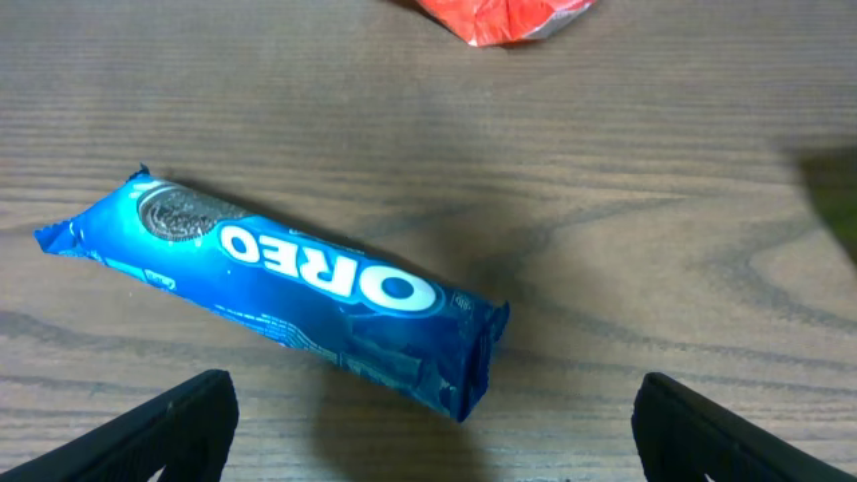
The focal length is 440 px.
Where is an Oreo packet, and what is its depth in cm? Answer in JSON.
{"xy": [403, 328], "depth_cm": 15.8}
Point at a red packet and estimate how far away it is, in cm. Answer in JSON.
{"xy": [489, 22], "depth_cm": 23.8}
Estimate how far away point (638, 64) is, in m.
0.244
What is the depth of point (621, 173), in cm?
22.1
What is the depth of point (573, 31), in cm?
25.4
